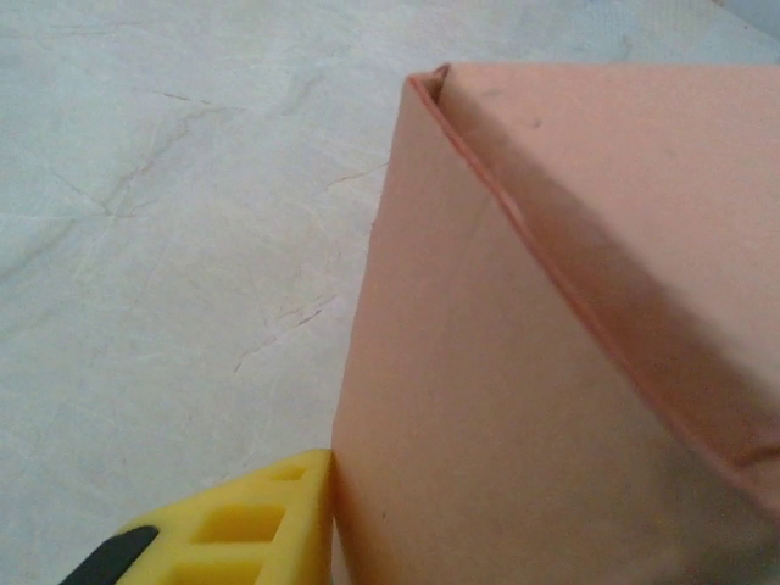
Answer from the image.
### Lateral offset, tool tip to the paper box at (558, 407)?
right: 0.6 inches

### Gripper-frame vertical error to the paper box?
up: 1.7 inches

